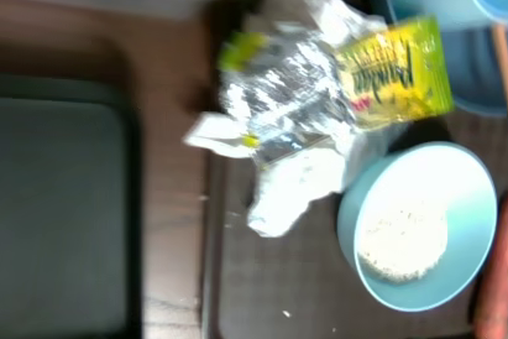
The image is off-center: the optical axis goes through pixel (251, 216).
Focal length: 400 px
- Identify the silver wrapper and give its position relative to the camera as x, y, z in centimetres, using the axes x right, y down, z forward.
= [2.8, -8.6, 23.2]
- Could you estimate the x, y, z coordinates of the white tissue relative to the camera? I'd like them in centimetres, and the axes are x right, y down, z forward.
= [2.5, -1.3, 27.3]
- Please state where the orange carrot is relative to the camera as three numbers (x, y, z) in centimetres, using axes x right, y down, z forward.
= [21.5, 5.4, 35.1]
